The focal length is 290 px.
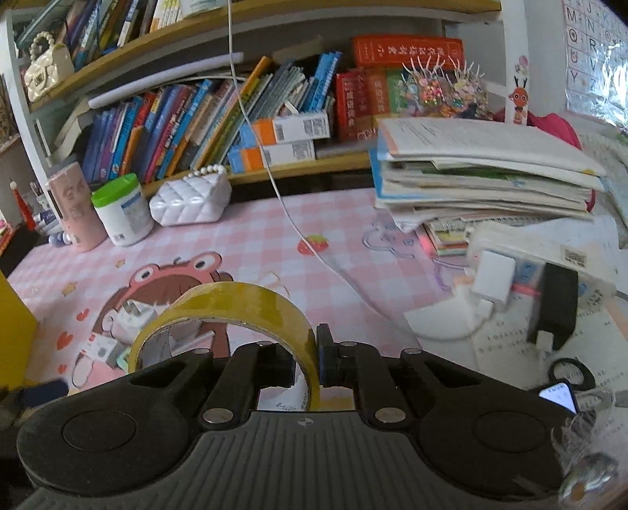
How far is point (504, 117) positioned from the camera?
388 mm

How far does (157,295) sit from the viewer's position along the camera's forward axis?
33.1 centimetres

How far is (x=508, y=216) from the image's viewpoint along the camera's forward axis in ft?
0.863

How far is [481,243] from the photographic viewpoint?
0.242 metres

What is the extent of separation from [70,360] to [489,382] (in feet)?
1.305

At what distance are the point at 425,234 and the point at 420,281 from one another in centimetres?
7.0

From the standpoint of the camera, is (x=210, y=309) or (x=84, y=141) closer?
(x=210, y=309)

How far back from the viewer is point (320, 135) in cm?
44.5

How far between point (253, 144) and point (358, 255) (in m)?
0.266

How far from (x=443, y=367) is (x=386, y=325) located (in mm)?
184

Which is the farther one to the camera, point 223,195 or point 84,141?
point 84,141

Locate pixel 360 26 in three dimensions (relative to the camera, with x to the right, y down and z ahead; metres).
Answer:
(0.120, -0.494, 0.464)

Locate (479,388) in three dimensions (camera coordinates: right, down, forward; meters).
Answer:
(0.046, 0.033, 0.061)

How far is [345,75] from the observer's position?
16.53 inches

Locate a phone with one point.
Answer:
(557,394)

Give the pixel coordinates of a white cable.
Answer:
(305, 240)

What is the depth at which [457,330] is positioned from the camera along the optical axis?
23.0 centimetres

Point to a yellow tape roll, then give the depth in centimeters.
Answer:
(236,304), 10.4 centimeters

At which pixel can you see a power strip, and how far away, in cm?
[538,259], 20.7 cm

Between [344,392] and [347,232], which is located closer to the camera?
[344,392]

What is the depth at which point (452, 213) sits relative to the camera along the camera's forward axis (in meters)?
0.283
